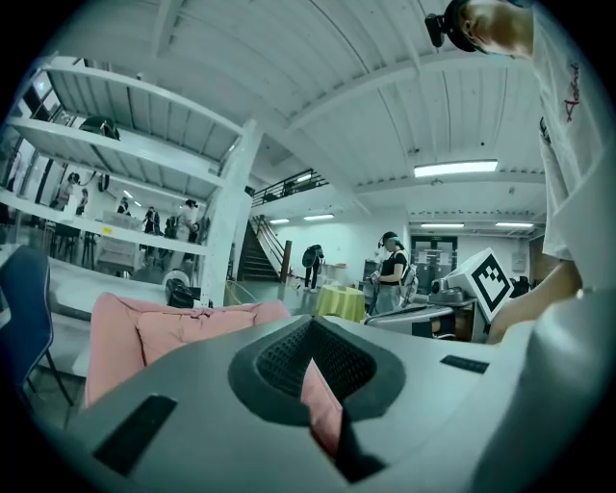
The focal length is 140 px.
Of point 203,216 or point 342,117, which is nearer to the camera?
point 203,216

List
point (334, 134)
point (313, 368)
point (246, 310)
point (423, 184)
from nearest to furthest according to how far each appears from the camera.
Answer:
1. point (313, 368)
2. point (246, 310)
3. point (334, 134)
4. point (423, 184)

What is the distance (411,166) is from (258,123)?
245.3cm

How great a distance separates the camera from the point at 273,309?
545 millimetres

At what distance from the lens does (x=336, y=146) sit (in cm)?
208.9

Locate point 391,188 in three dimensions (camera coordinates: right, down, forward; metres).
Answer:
(1.617, -1.109, 2.582)

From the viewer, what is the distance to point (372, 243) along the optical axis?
3781 millimetres

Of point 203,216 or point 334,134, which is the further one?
point 334,134

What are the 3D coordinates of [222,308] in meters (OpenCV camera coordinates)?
(-0.314, 0.234, 0.452)

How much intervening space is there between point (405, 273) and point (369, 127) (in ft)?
6.372

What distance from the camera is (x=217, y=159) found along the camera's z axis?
117.4 centimetres

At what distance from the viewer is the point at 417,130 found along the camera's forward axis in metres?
1.356

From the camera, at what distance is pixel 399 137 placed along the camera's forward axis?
1559 millimetres

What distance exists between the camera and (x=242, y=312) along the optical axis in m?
0.474

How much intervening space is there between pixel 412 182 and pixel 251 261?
4359mm

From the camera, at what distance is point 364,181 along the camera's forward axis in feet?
9.469

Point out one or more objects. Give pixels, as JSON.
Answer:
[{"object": "pink armchair", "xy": [144, 331]}]

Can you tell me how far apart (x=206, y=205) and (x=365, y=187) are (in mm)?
2967
